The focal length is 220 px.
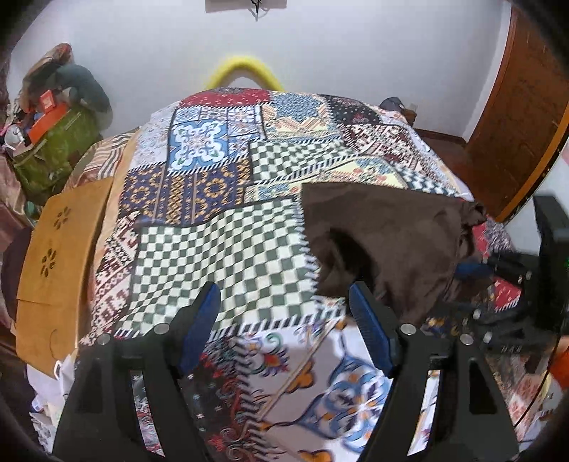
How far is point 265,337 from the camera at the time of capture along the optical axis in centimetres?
19.4

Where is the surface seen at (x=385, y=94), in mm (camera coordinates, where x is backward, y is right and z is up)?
(-1210, 709, 956)

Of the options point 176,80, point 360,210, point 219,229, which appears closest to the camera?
point 360,210

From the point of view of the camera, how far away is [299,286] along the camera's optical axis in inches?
8.89

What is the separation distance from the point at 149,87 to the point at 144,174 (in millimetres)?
1016

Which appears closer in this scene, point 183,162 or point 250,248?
point 250,248

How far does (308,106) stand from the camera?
0.499 meters

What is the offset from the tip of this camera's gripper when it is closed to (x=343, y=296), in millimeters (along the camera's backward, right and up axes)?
(-75, 58, -32)

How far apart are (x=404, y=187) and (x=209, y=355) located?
0.337 metres

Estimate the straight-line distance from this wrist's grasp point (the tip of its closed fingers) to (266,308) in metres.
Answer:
0.093

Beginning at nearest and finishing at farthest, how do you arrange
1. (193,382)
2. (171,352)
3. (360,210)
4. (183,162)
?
(171,352)
(193,382)
(360,210)
(183,162)

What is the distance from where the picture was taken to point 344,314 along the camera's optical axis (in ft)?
0.643

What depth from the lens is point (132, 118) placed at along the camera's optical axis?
100.6cm

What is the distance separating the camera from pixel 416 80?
1.100m

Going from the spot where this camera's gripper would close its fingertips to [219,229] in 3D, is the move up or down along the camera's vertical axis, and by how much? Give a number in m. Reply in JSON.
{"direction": "up", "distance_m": 0.035}

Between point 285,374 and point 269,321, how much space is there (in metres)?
0.057

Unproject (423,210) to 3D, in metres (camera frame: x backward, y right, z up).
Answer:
(-0.260, 0.193, 0.027)

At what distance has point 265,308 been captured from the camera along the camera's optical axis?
209mm

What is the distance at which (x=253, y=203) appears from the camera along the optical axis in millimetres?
332

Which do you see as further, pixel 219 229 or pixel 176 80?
pixel 176 80

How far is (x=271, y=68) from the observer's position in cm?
99.3

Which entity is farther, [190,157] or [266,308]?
[190,157]

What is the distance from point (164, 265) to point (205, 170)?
201 mm

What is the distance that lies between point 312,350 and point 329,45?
4.572ft

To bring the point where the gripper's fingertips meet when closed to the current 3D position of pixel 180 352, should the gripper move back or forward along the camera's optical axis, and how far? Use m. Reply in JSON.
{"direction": "back", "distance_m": 0.066}

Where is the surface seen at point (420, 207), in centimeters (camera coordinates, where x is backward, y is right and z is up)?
(-26.3, 18.9, 3.1)

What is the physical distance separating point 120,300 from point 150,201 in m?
0.184
